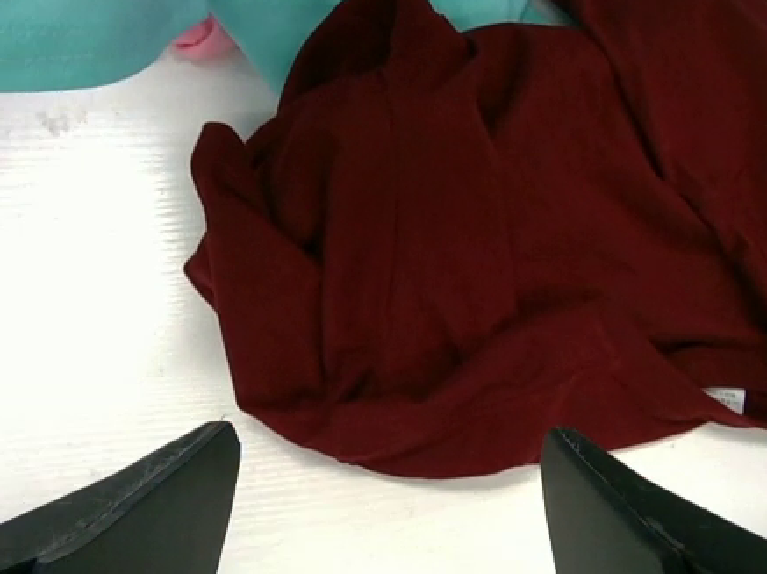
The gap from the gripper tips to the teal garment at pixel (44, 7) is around 13 cm.
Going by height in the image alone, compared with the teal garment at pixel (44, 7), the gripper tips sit lower.
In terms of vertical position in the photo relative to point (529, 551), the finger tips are further up.
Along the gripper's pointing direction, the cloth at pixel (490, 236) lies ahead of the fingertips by 16 cm.
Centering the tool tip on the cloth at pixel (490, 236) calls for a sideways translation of 4 cm right.
